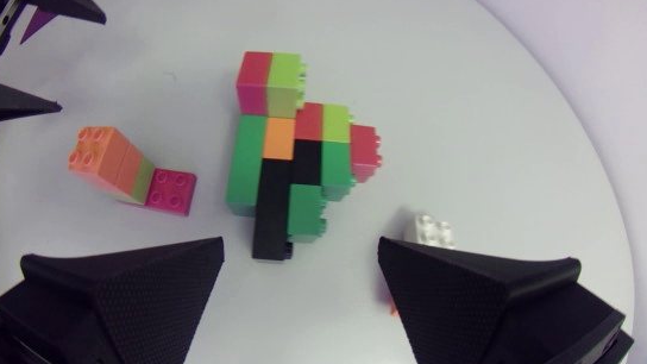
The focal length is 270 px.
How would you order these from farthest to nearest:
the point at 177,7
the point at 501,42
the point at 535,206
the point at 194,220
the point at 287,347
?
the point at 501,42 → the point at 177,7 → the point at 535,206 → the point at 194,220 → the point at 287,347

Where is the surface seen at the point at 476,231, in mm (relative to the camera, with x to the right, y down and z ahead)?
(134, 44, 208)

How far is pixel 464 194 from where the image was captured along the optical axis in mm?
218

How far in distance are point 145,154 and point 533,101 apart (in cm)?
47.3

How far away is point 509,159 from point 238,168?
26.7 centimetres

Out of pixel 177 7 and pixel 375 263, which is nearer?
pixel 375 263

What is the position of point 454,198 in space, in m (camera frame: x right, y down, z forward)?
(0.114, 0.014, 0.215)

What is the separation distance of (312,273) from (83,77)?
333 mm

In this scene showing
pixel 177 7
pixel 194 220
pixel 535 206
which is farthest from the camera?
pixel 177 7

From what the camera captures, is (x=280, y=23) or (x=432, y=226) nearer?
(x=432, y=226)

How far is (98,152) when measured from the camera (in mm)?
114

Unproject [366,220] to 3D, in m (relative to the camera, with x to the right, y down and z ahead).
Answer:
(0.032, 0.029, 0.198)

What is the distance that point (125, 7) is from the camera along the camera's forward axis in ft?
0.852

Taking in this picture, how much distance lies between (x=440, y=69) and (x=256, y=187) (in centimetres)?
24.6

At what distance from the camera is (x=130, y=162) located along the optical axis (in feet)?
0.465

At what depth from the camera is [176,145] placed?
0.644 feet

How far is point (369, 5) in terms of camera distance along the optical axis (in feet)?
0.990

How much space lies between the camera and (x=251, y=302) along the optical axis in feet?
0.543

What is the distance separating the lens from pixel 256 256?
147 mm

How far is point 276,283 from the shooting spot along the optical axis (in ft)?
0.567

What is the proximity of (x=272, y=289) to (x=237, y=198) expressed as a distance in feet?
0.220

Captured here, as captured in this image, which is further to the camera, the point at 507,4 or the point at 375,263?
the point at 507,4

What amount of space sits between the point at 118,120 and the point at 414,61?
0.314 metres
